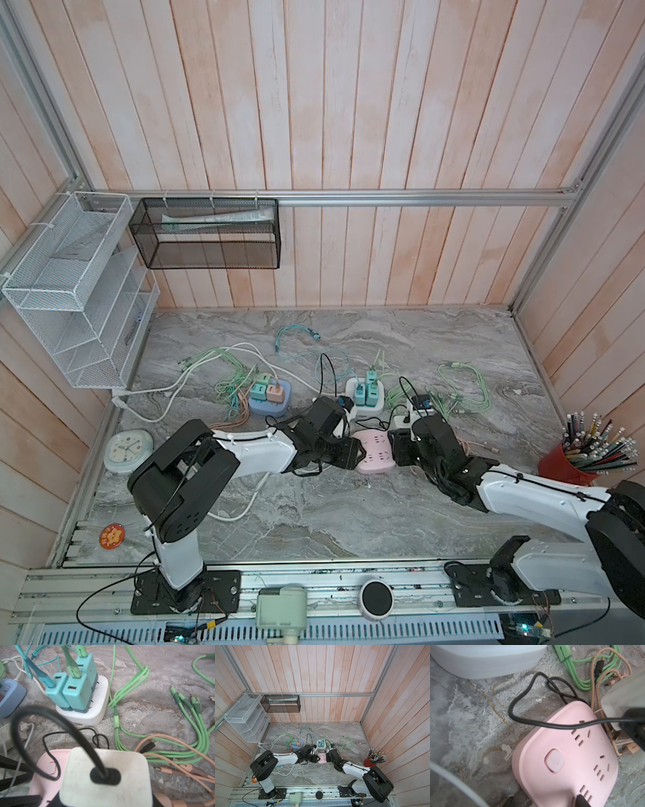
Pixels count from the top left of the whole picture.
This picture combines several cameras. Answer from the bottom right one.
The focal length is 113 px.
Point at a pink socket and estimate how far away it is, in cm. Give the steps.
Location: (575, 759)
Edge pixels: (533, 729), (604, 804)
Size in the image = √((604 - 533)² + (804 - 729)²) = 103 px
True size ≈ 9.7 cm
Distance from the camera = focal length × true size / size in the image = 113 × 9.7 / 103 = 10.6 cm
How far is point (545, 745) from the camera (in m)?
0.090
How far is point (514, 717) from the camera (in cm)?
10.6
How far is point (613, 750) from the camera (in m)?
0.126
